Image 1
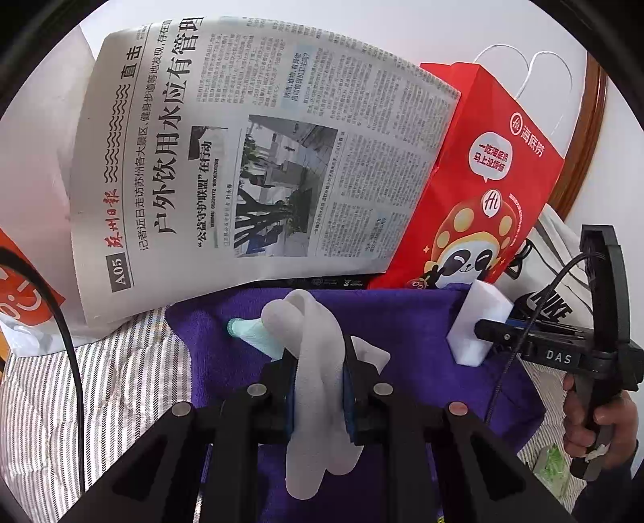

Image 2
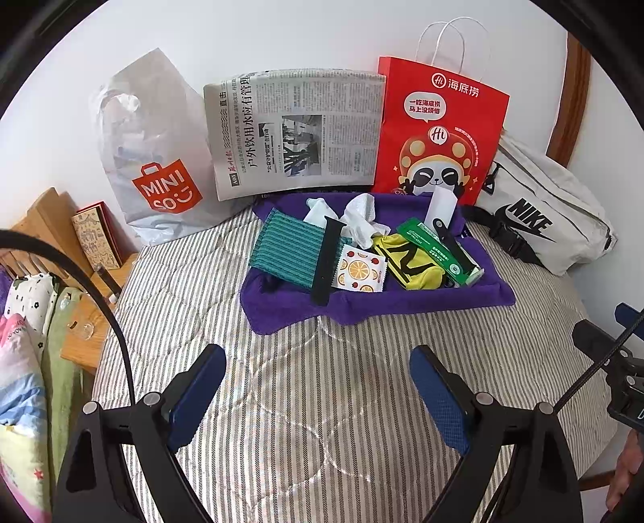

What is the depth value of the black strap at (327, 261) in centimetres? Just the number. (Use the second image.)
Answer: 29.6
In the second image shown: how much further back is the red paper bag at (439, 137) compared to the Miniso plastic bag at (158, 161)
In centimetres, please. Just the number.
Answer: 8.5
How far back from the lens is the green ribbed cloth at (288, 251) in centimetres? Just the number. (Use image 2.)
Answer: 29.2
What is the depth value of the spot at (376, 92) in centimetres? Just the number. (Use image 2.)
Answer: 28.3
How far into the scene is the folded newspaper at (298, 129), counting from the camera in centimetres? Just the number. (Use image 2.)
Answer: 32.7
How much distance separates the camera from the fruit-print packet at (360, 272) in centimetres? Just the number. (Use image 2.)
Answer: 30.3
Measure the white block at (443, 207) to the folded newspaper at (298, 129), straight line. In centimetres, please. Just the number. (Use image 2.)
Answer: 25.0
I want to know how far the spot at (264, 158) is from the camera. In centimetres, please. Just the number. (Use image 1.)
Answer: 14.8
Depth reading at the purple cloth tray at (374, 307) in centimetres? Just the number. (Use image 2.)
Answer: 27.7
